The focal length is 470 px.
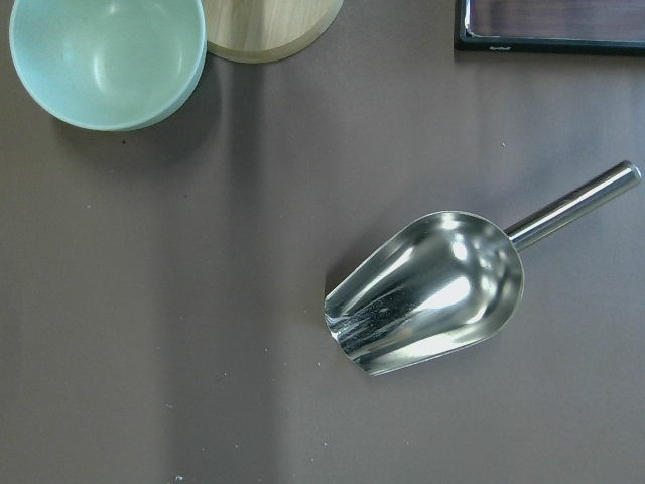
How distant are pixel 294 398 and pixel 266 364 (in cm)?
3.5

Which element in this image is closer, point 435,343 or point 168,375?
point 435,343

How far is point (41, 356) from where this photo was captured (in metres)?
0.371

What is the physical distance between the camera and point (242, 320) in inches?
14.50

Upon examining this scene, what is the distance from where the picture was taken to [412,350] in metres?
0.350

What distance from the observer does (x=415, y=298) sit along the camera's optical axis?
348 mm

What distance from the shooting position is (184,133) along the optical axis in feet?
1.215

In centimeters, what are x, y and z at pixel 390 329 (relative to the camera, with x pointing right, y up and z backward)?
(5.0, -6.7, -35.2)

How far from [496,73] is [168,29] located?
256mm

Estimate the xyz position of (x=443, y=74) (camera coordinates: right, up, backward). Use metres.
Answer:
(0.094, 0.131, -0.366)

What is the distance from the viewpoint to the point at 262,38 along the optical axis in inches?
14.16

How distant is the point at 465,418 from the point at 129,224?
0.306 m

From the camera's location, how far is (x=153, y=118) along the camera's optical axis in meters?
0.318

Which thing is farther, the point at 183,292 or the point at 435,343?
the point at 183,292

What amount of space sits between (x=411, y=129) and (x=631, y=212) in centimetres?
18.3

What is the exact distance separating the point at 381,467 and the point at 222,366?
0.148m

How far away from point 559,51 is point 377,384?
29.5 centimetres

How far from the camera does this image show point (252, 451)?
0.367m

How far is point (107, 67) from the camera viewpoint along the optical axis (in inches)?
14.24

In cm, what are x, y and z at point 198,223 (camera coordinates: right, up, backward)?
(-10.0, 1.4, -37.0)
